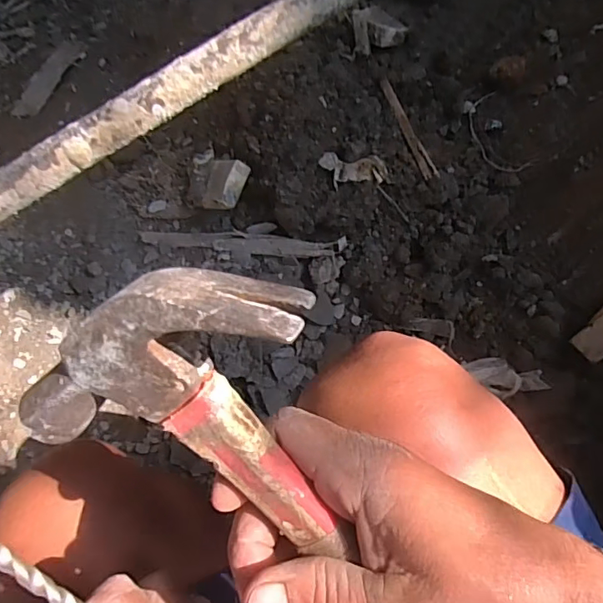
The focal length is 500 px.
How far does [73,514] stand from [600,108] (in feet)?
2.272

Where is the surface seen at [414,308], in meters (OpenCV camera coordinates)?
(0.150, 0.009, 0.664)

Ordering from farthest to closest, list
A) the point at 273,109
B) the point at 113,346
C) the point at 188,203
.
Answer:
the point at 188,203 > the point at 273,109 > the point at 113,346

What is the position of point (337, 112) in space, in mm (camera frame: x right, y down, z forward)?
(44, -234, 619)

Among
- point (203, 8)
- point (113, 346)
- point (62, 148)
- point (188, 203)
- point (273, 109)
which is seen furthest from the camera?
point (203, 8)

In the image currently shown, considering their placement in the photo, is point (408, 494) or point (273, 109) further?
point (273, 109)

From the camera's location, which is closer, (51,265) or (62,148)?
(62,148)

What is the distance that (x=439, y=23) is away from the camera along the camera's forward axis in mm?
694

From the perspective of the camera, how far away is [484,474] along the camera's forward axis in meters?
0.250

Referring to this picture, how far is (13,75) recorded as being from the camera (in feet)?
3.200

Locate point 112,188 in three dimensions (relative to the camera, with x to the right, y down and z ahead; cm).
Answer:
(-28.3, -16.9, 75.6)

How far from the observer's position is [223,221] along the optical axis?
2.346ft

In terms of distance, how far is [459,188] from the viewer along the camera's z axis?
2.108 feet

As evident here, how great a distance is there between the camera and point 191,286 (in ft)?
0.564

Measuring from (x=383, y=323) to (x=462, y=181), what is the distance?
0.696ft

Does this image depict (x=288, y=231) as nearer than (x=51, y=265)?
Yes

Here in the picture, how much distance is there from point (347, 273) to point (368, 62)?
0.285 metres

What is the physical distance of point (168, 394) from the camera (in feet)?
0.616

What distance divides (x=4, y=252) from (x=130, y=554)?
1.981 ft

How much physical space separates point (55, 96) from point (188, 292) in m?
0.892

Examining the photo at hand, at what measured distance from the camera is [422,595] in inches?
7.00

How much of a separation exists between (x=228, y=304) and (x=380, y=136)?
1.733 feet

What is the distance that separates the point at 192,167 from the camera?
69.7 cm
